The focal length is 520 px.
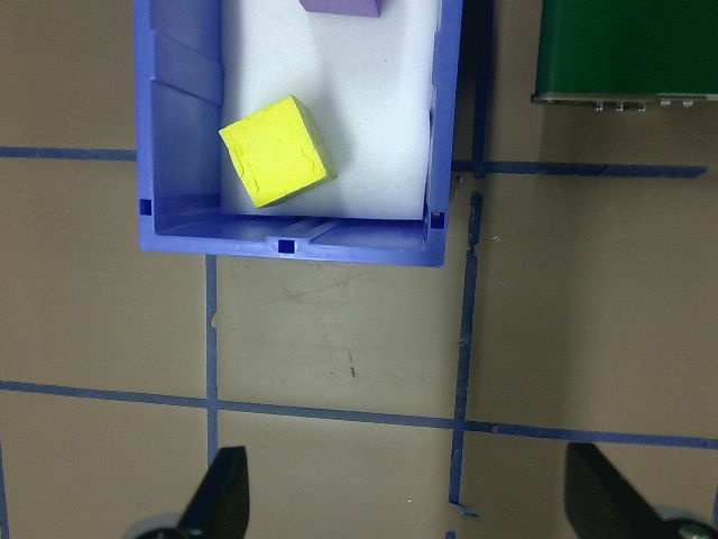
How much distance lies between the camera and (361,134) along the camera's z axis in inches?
16.35

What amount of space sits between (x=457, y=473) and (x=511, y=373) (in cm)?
11.0

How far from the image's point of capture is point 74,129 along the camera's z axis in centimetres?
47.4

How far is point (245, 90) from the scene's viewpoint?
1.379ft

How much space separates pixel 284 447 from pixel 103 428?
18.8 cm

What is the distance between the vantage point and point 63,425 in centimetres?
53.0

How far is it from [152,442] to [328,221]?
0.297 meters

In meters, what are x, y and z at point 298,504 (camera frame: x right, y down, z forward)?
(-0.064, 0.232, 0.513)

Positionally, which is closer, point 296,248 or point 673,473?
point 296,248

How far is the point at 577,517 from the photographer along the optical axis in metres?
0.133

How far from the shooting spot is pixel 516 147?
0.431m

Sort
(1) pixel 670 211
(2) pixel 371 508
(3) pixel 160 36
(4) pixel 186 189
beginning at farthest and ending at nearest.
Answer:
(2) pixel 371 508 > (1) pixel 670 211 > (4) pixel 186 189 > (3) pixel 160 36

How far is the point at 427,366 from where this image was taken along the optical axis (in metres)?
0.473

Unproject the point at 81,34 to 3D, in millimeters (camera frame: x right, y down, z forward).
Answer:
(-250, -209, 459)

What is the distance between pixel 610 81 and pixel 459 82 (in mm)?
120

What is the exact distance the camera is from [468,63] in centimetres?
42.5

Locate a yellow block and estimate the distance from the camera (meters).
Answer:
(276, 151), 0.363 meters

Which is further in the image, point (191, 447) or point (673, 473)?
point (191, 447)
